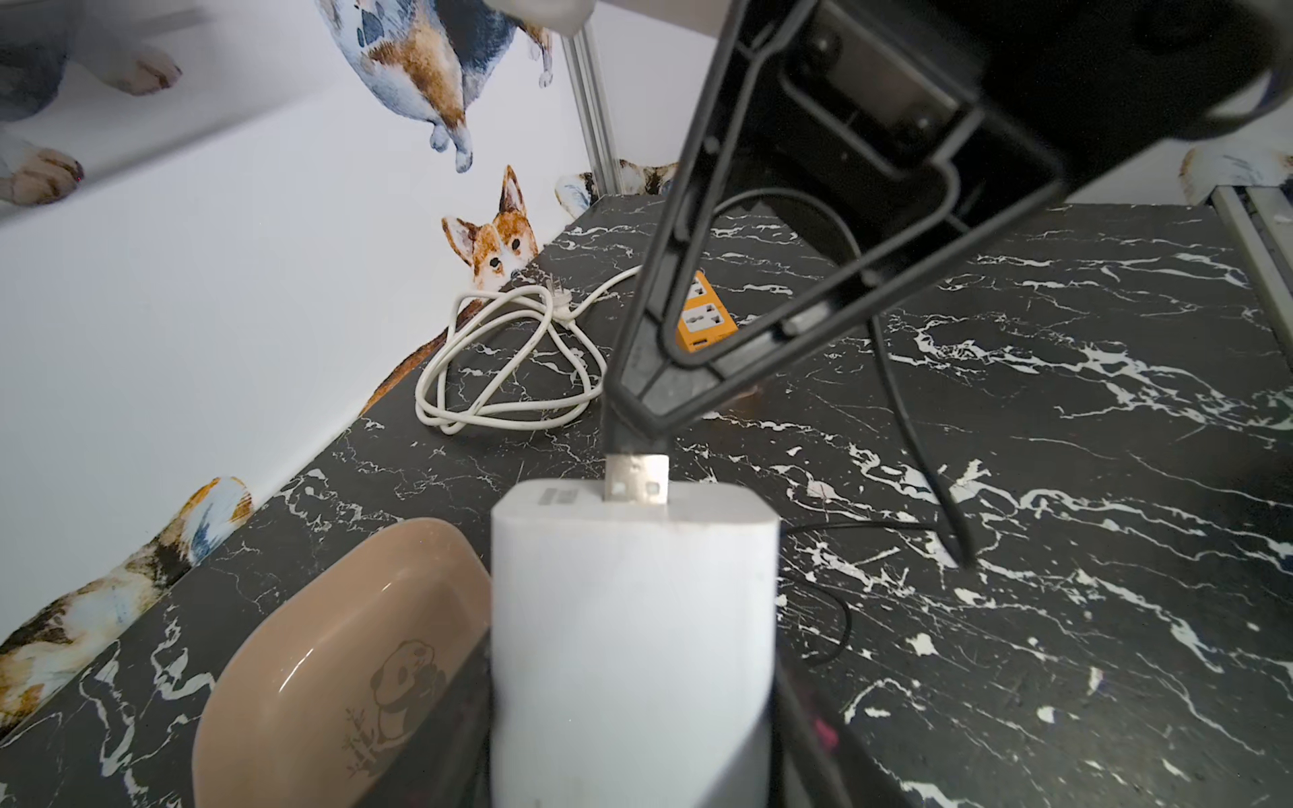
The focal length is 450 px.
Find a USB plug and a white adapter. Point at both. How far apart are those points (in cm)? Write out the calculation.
USB plug: pixel (635, 481), depth ≈ 7.8 cm
White adapter: pixel (633, 574), depth ≈ 7.0 cm
Offset across the image ≈ 1.2 cm
Depth offset = 7.8 - 7.0 = 0.8 cm
Distance = √(offset across the image² + depth offset²) = √(1.2² + 0.8²) = 1.4 cm
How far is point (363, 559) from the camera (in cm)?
26.8
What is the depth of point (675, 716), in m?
0.072
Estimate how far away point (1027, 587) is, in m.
0.250
